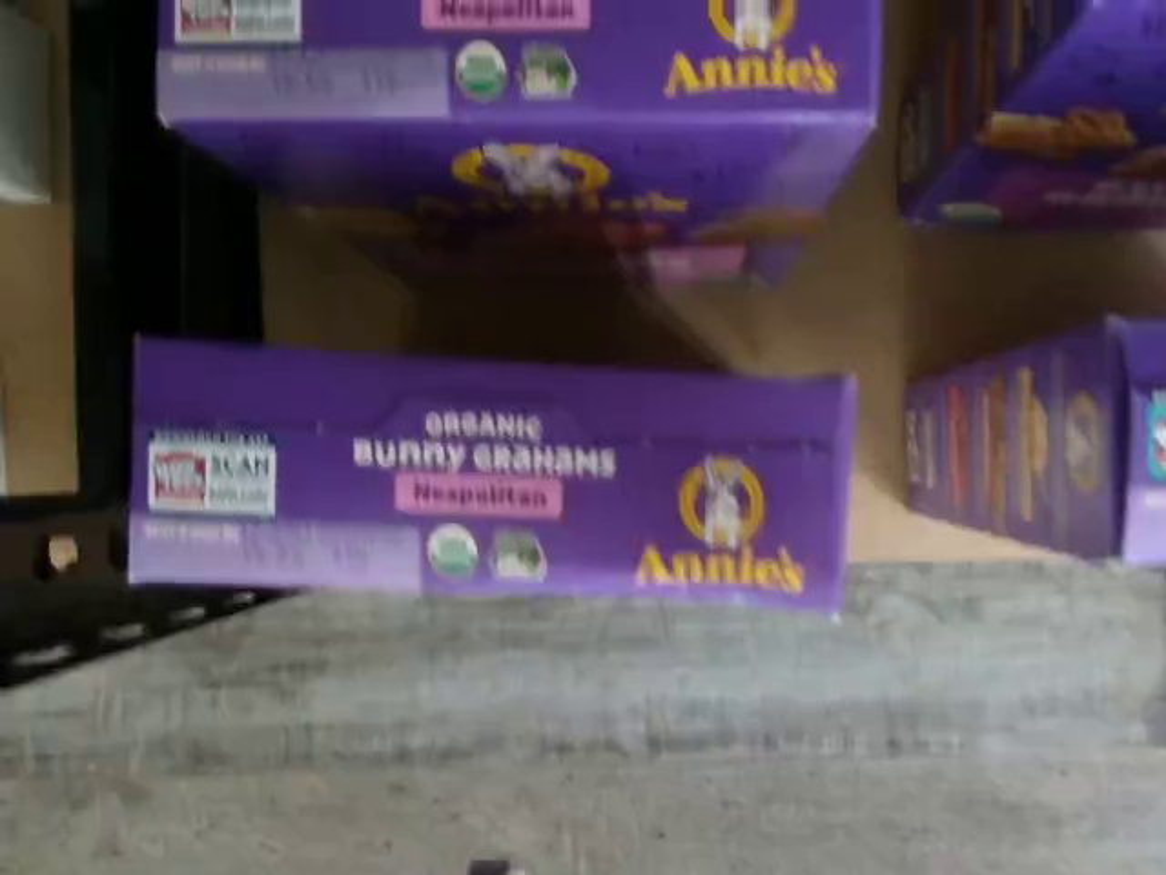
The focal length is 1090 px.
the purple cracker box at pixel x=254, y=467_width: 44 millimetres.
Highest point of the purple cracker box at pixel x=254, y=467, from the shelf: 203 millimetres.
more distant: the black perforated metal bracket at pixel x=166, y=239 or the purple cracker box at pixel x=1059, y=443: The black perforated metal bracket.
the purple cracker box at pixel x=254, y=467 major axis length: 135 millimetres.
